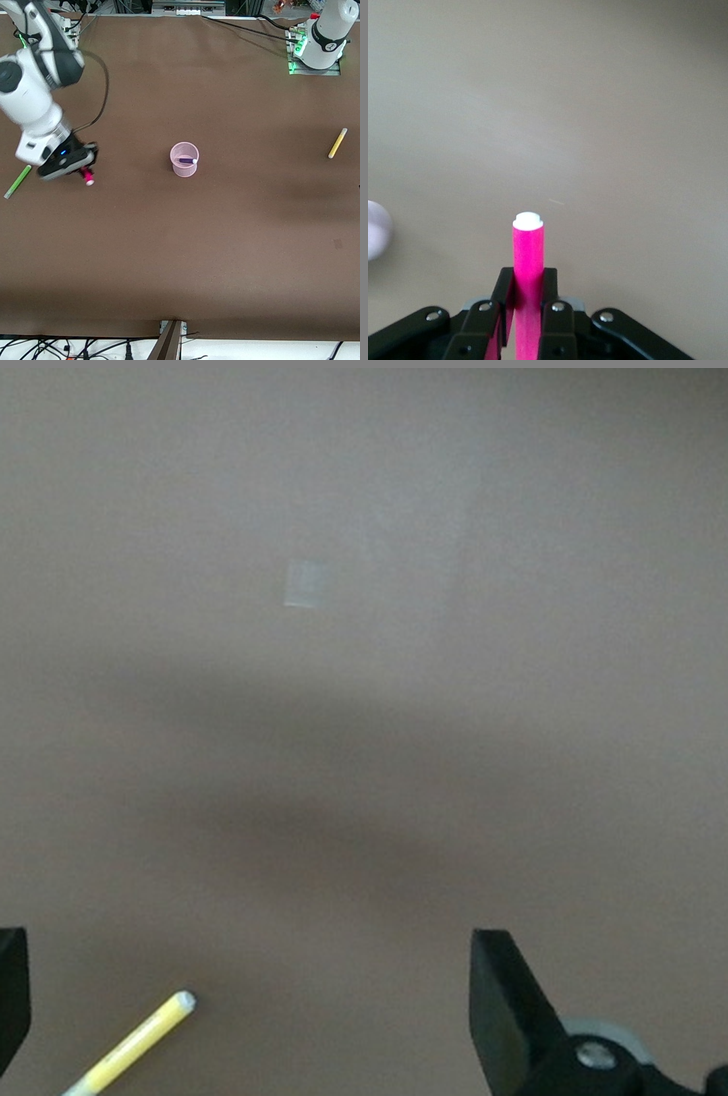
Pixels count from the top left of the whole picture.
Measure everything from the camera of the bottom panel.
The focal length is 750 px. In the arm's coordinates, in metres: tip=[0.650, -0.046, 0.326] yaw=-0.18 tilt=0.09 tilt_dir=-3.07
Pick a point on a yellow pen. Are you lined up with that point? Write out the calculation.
Yellow pen: at (124, 1052)
Spot straight below the gripper: (328, 700)
Offset right in the picture ≈ -0.145 m
Offset up in the picture ≈ -0.247 m
Picture right, in the arm's axes = (cos(yaw), sin(yaw)) = (cos(-0.18), sin(-0.18)) = (0.984, -0.179)
Picture up, in the arm's axes = (-sin(yaw), cos(yaw)) = (0.179, 0.984)
Move = offset right × picture right + offset up × picture up = -0.145 × (0.984, -0.179) + (-0.247) × (0.179, 0.984) = (-0.187, -0.217) m
Goal = tip + move = (0.650, -0.046) + (-0.187, -0.217) = (0.463, -0.263) m
Length of the move = √((-0.187)² + (-0.217)²) = 0.286 m
Lined up (within 0.02 m)? 0.286 ≥ 0.02, so no
